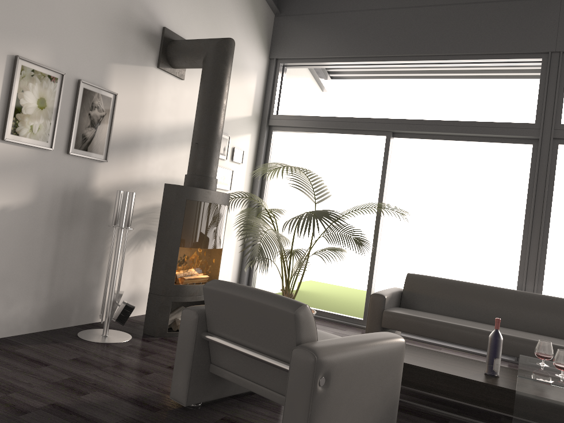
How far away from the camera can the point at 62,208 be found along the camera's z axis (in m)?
3.86

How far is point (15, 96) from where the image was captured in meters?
3.39

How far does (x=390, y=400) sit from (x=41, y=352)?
2241 millimetres

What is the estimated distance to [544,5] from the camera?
5065 mm

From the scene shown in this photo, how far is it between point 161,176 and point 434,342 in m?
3.25

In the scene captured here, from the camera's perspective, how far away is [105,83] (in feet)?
13.4

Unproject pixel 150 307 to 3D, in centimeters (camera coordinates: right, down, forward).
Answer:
(-107, 78, 416)

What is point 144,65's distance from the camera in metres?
4.46

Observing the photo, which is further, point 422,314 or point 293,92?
point 293,92

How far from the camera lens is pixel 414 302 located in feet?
16.3

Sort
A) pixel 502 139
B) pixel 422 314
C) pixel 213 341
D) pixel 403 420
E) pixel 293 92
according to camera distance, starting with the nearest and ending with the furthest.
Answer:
pixel 213 341, pixel 403 420, pixel 422 314, pixel 502 139, pixel 293 92

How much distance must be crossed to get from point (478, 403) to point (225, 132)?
3761mm

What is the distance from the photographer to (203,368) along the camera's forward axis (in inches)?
109

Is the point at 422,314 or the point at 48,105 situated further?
the point at 422,314

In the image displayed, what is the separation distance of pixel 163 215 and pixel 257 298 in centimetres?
195

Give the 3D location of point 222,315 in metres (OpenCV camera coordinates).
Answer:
(-0.31, 0.54, 2.65)

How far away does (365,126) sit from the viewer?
5.83m

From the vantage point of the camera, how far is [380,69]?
753cm

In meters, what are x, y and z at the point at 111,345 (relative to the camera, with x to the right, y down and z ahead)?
(-1.24, 0.97, 3.72)

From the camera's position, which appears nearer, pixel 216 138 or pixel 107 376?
pixel 107 376

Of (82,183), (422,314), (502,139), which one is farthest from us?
(502,139)

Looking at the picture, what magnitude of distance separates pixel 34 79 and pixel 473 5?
14.4 feet

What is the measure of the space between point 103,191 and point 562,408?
3.57 meters
